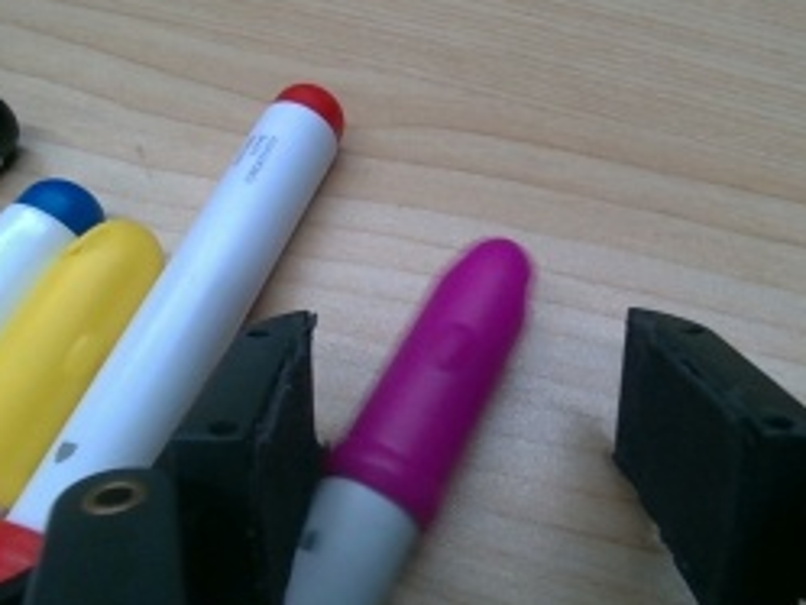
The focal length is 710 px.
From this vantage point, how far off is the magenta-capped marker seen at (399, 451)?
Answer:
Depth: 0.094 meters.
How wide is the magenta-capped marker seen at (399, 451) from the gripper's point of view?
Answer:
0.015 meters or so.
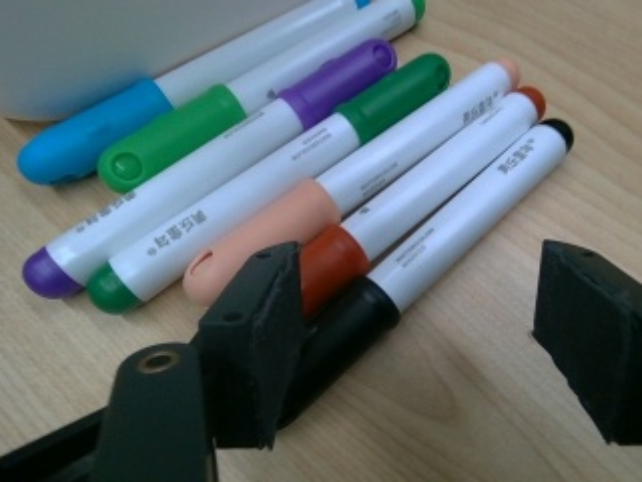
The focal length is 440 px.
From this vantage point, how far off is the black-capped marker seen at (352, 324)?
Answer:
Depth: 0.115 meters.
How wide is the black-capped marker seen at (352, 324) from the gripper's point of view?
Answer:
0.014 meters or so.
